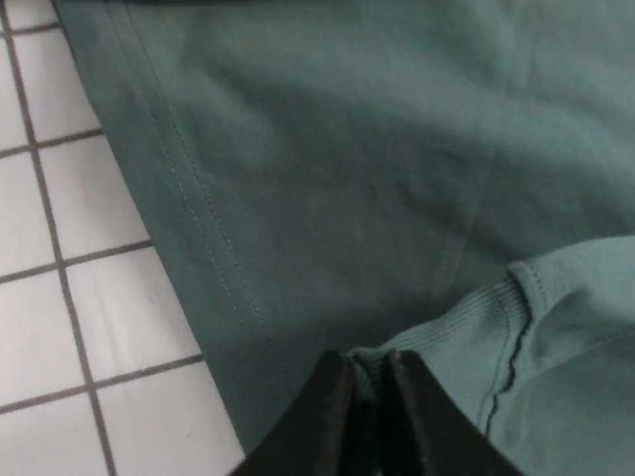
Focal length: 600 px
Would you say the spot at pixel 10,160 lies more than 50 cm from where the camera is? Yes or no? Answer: No
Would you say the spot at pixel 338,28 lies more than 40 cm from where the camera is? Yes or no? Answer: No
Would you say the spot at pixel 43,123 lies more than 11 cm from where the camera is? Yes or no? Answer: Yes
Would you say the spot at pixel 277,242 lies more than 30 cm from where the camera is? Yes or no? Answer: No
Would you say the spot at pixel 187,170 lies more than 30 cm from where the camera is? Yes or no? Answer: No
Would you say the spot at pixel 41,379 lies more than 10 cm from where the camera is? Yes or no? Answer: Yes
